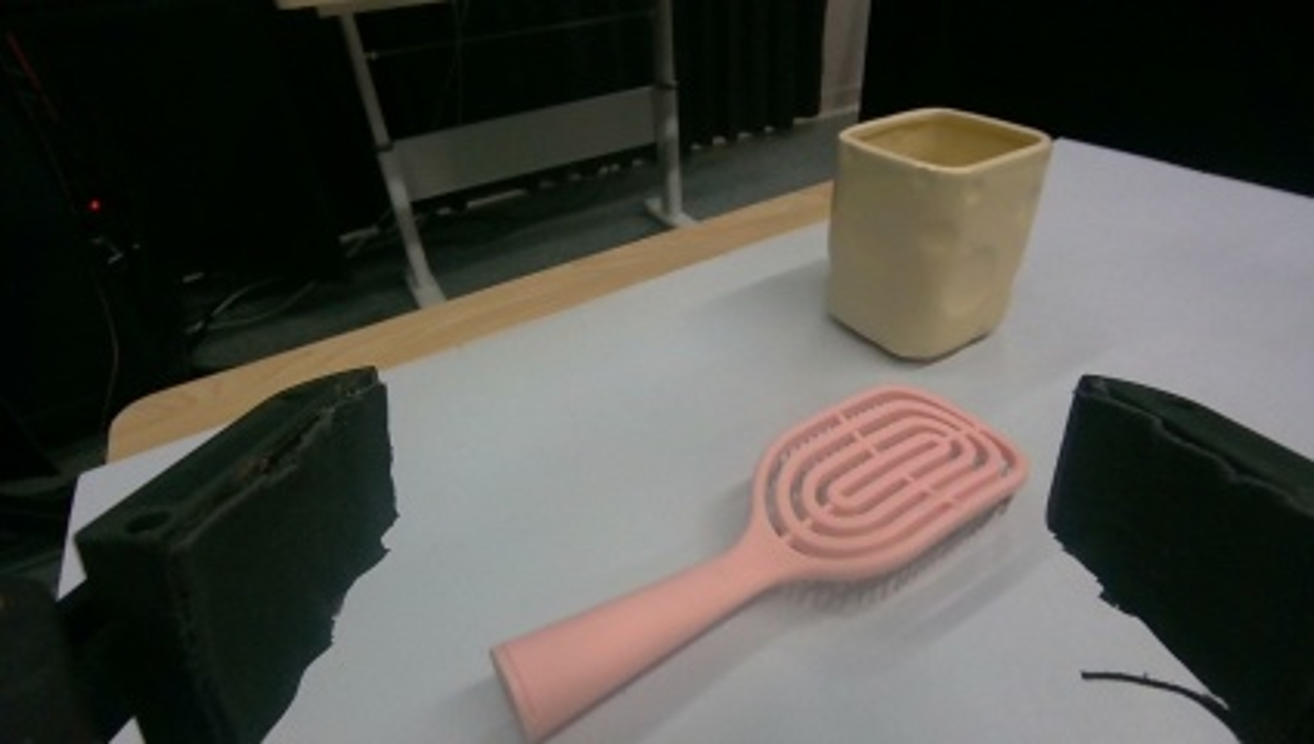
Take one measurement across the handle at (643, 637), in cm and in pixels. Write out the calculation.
Real size ≈ 9.6 cm
Edges: (508, 697), (772, 581)
Size in pixels = √((772 - 508)² + (697 - 581)²) = 288 px
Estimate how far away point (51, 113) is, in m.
1.389
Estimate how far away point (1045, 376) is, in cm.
35.6
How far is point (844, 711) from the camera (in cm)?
22.1
